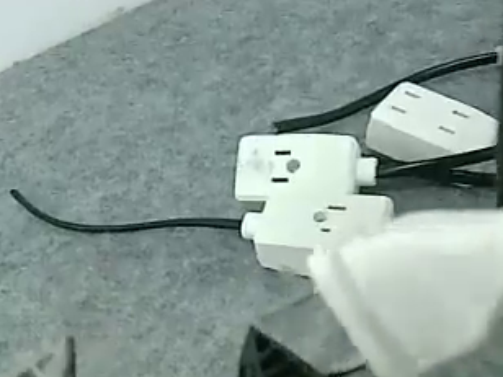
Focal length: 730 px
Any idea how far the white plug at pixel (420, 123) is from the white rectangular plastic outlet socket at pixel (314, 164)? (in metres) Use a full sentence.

The distance from the white plug at pixel (420, 123) to the white rectangular plastic outlet socket at pixel (314, 164) is 0.047 metres.

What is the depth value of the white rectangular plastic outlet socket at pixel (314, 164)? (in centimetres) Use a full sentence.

The white rectangular plastic outlet socket at pixel (314, 164) appears at a camera distance of 29.5 centimetres.

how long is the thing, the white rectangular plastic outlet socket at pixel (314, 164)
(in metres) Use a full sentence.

End to end, the white rectangular plastic outlet socket at pixel (314, 164) spans about 0.054 metres.

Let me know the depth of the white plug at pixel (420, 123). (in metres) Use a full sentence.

The distance between the lens and the white plug at pixel (420, 123) is 0.298 metres.

